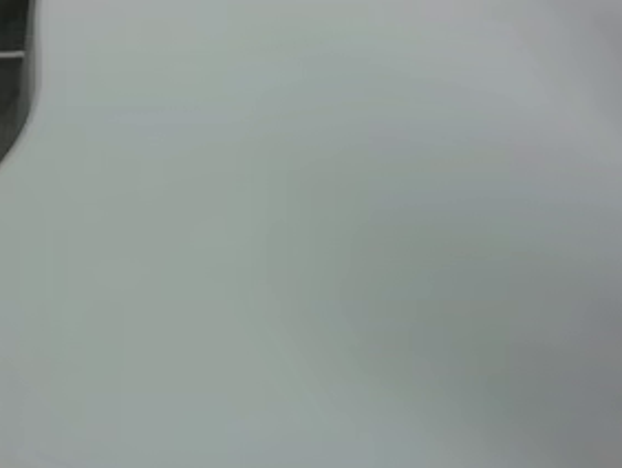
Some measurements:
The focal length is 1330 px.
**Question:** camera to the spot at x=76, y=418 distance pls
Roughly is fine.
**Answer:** about 26 centimeters

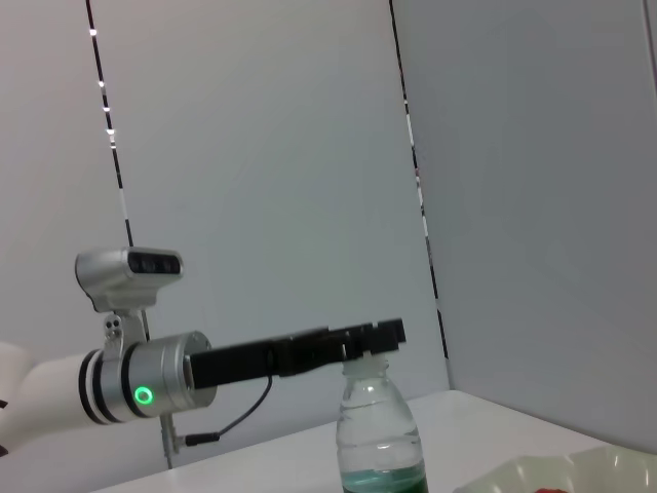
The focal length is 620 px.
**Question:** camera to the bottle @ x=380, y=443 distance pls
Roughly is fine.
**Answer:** about 42 centimeters

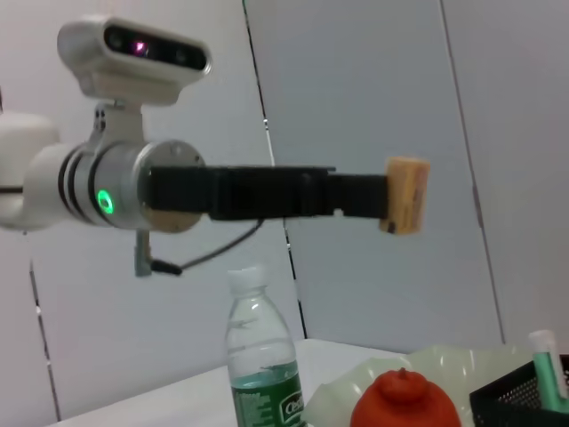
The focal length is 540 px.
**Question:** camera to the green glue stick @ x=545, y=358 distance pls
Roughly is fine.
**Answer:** about 31 centimeters

